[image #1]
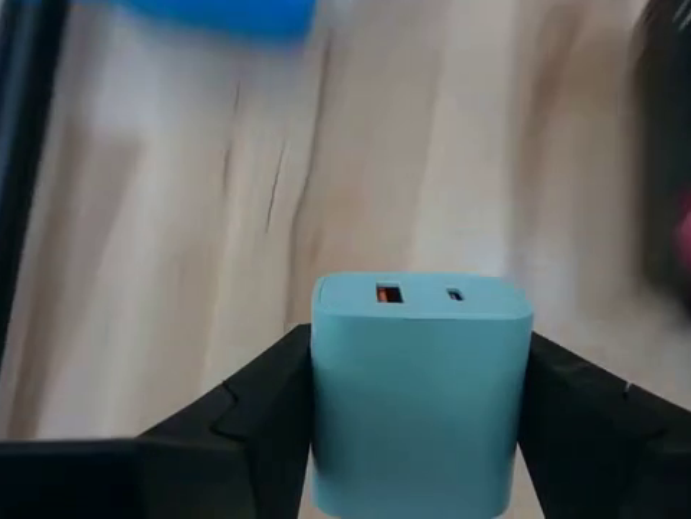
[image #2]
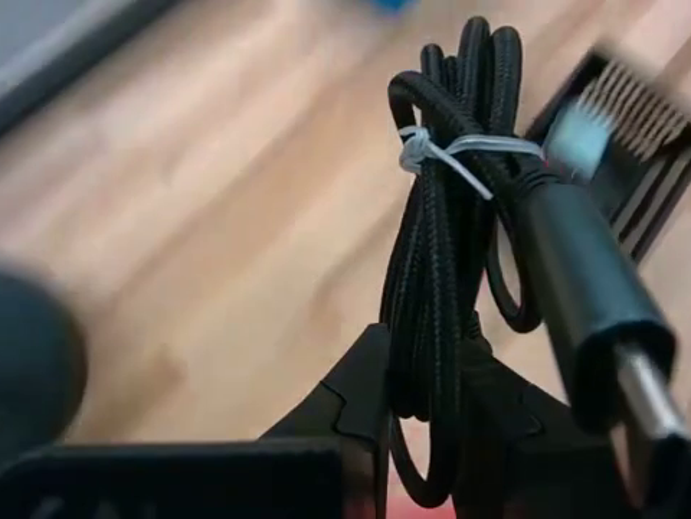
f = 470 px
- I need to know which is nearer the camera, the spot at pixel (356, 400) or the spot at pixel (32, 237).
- The spot at pixel (356, 400), it seems.
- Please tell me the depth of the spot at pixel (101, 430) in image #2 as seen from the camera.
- 30.4 cm from the camera.
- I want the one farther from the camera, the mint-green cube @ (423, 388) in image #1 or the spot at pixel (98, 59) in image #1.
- That would be the spot at pixel (98, 59) in image #1.
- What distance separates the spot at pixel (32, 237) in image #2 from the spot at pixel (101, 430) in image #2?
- My estimate is 14.1 cm.
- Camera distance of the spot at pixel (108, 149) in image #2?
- Maybe 35.2 cm.
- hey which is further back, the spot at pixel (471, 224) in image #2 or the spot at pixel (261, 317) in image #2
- The spot at pixel (261, 317) in image #2 is more distant.
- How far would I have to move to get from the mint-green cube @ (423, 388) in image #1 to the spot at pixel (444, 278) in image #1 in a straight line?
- It's about 2.4 cm.
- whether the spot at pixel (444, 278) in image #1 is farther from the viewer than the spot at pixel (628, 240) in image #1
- no
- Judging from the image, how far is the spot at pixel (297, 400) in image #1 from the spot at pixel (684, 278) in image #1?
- Roughly 19.0 cm.
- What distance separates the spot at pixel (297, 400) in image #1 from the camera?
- 8.3 cm from the camera.
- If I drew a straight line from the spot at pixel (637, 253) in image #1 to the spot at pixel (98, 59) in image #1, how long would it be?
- Around 28.3 cm, point to point.
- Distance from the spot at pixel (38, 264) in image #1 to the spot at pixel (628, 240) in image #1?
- About 29.0 cm.
